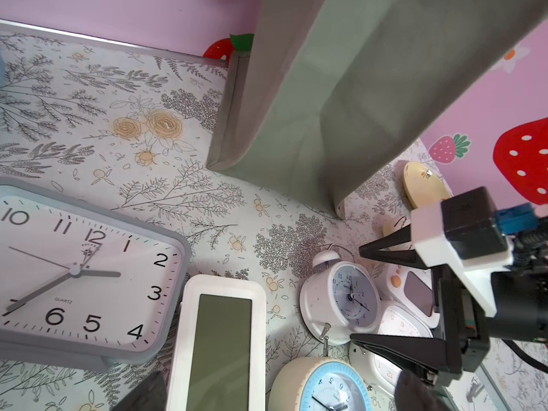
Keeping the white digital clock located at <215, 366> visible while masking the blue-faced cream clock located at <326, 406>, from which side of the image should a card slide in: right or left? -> Right.
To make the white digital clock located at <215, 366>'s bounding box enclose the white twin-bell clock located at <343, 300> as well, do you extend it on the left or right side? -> Right.
